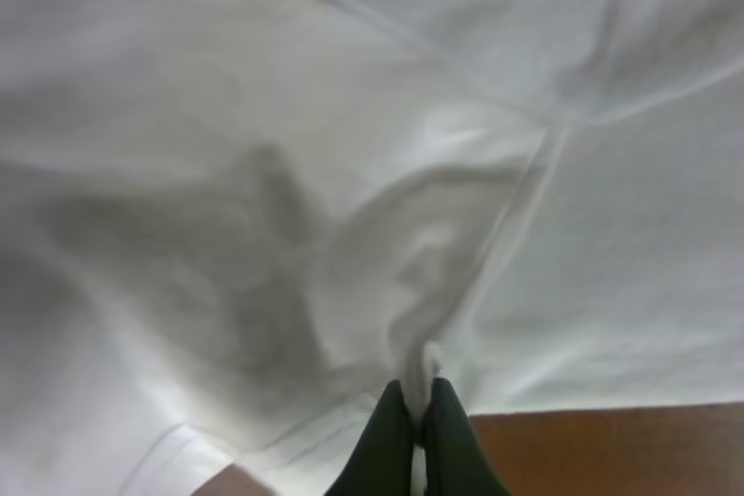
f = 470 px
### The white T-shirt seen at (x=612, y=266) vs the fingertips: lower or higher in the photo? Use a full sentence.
In the photo, the white T-shirt seen at (x=612, y=266) appears higher than the fingertips.

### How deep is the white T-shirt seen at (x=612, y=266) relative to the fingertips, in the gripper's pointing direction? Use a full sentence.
The gripper's remaining advance to be level with the white T-shirt seen at (x=612, y=266) is 1.3 centimeters.

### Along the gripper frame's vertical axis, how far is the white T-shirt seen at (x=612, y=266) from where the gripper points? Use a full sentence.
Relative to where the jaws point in the wrist view, the white T-shirt seen at (x=612, y=266) is 2.5 centimeters up.

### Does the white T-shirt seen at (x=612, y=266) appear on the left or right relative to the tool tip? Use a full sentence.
The side of the gripper that the white T-shirt seen at (x=612, y=266) is on is the right.

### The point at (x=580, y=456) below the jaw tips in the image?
Yes.

